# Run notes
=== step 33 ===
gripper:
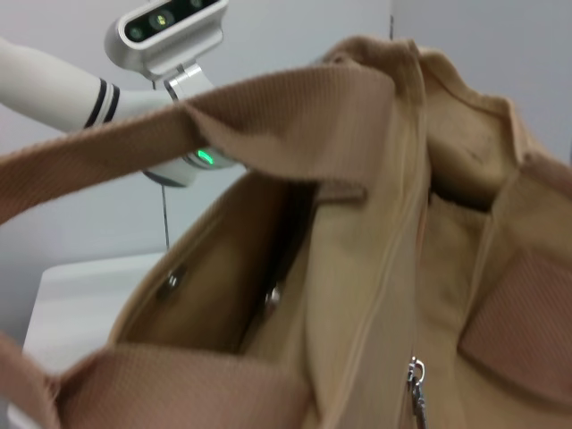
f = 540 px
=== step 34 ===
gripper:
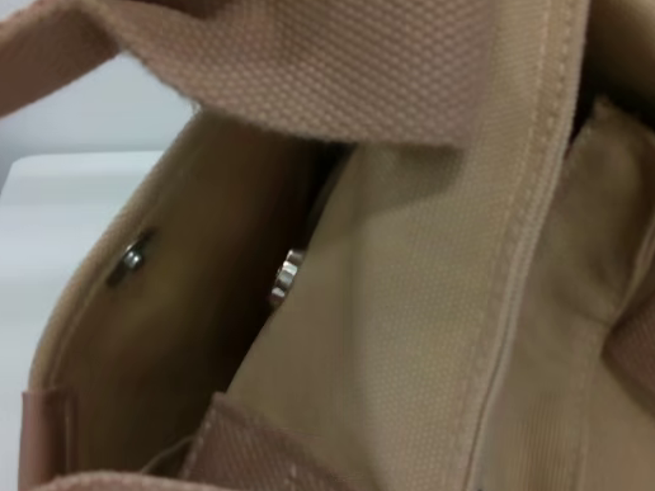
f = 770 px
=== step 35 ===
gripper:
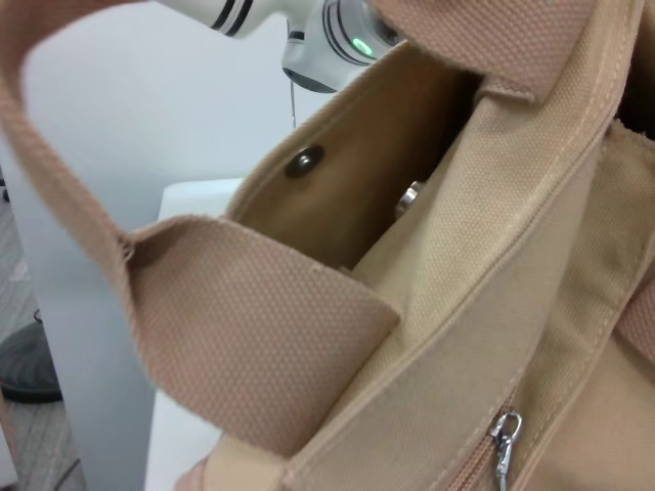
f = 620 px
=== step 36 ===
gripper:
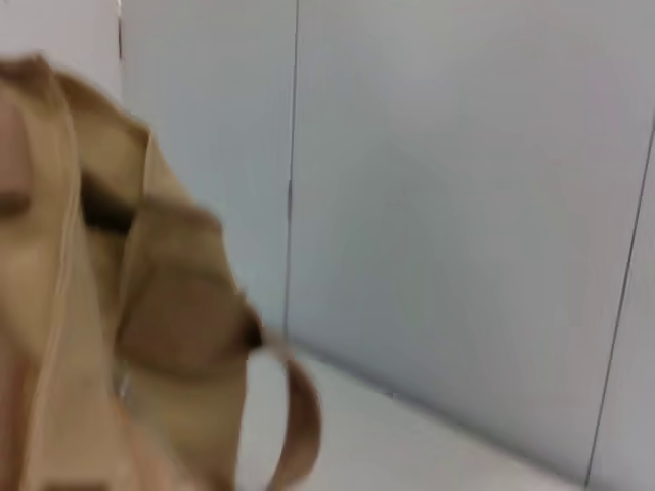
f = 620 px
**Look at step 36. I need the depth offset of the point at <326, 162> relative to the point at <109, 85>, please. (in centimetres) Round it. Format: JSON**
{"estimate_cm": -25}

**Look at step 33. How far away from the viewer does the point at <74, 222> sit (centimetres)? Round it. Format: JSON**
{"estimate_cm": 83}

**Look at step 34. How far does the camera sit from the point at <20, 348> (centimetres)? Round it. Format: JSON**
{"estimate_cm": 52}

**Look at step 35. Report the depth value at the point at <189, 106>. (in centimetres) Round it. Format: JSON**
{"estimate_cm": 83}

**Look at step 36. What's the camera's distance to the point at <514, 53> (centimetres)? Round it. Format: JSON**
{"estimate_cm": 54}

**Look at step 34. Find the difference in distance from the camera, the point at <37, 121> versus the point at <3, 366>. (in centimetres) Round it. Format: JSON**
{"estimate_cm": 30}

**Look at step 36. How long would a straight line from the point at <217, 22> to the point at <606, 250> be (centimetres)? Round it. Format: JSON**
{"estimate_cm": 56}

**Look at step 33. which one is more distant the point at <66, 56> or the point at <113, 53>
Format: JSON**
{"estimate": "point at <66, 56>"}

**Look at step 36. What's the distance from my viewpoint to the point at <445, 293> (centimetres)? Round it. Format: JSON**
{"estimate_cm": 63}

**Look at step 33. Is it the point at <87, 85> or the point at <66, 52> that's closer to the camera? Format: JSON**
{"estimate": "point at <87, 85>"}

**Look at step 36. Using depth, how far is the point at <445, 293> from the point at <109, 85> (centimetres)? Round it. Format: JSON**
{"estimate_cm": 65}

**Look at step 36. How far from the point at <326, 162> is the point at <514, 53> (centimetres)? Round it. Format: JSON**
{"estimate_cm": 25}

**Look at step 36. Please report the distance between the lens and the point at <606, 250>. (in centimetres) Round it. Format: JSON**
{"estimate_cm": 52}

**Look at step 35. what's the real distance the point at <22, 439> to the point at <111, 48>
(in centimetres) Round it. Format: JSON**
{"estimate_cm": 109}

